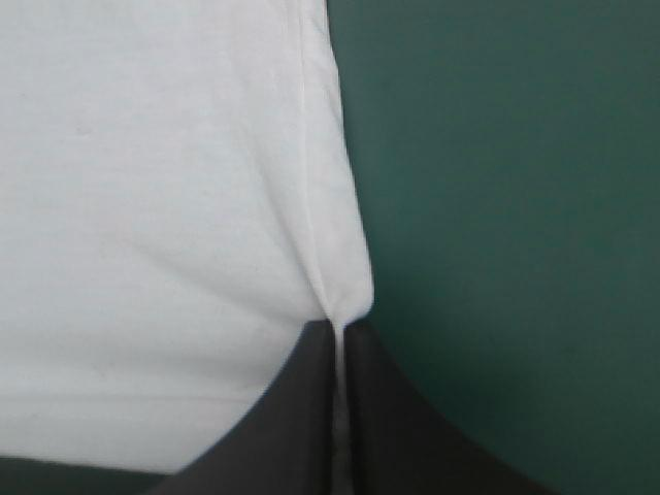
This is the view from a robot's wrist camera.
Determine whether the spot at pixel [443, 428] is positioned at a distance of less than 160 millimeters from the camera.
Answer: yes
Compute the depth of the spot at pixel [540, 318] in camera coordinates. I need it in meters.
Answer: 0.176 meters
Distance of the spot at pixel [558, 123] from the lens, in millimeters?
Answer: 183 millimeters
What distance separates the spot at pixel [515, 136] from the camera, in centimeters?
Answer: 18.3 centimeters
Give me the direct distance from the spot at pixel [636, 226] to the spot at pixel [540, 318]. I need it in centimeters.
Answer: 4.6 centimeters
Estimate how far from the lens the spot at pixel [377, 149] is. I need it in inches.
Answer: 7.3 inches
